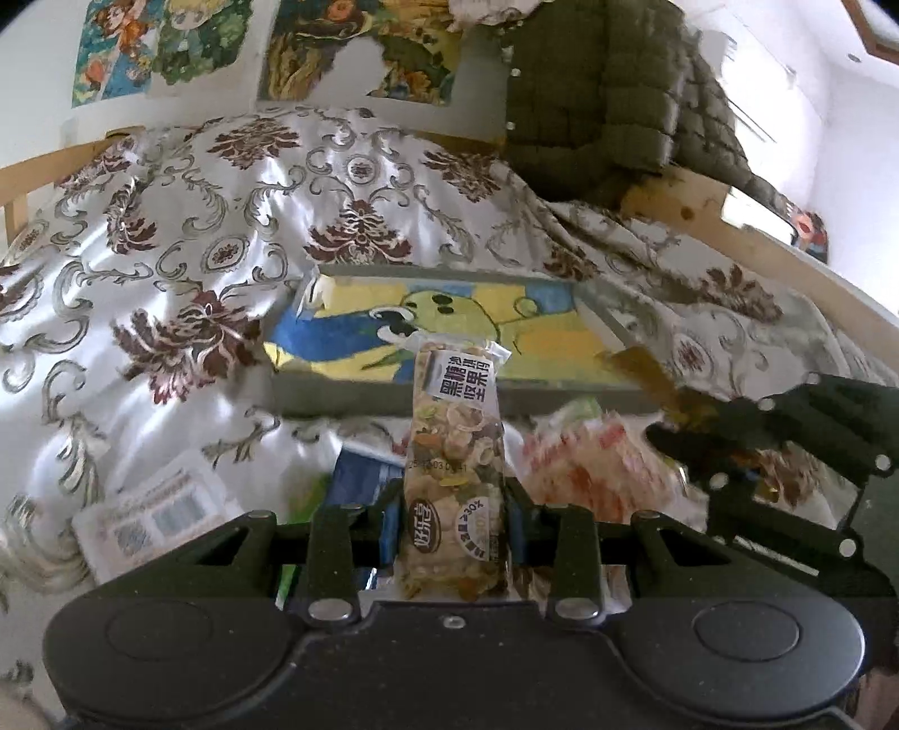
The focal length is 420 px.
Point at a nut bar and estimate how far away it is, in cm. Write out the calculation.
Pixel: (454, 465)
Edges: (405, 470), (502, 472)
Apparent size = √((502 - 405)² + (472 - 470)²) = 97 px
Real size ≈ 3.2 cm
Distance from the camera = focal length × real size / apparent size = 420 × 3.2 / 97 = 13.9 cm
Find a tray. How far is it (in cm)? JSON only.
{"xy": [554, 339], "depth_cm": 47.1}
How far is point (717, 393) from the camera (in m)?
0.42
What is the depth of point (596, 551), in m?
0.07
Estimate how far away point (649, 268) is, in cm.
60.2
